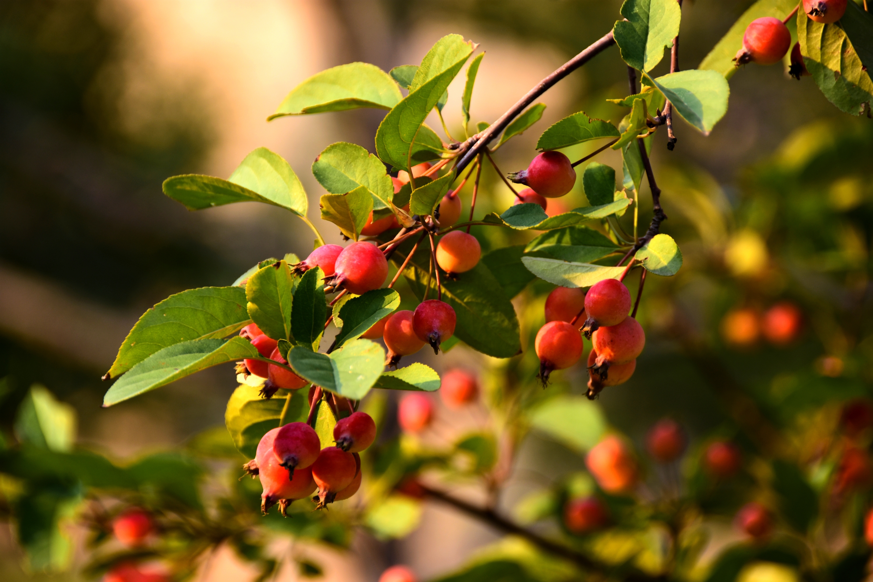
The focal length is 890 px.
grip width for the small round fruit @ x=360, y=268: 1.5 centimeters.
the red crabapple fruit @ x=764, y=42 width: 1.6 centimeters.
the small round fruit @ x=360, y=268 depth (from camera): 27.0 centimeters.
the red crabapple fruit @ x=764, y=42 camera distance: 29.5 centimeters.
